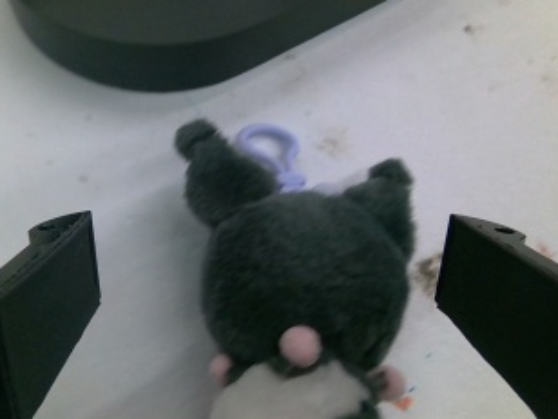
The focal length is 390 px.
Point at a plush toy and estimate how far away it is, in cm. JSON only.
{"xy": [303, 280], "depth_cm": 10.4}
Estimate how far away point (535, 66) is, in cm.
22.6
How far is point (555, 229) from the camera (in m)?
0.185
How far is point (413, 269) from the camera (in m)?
0.169
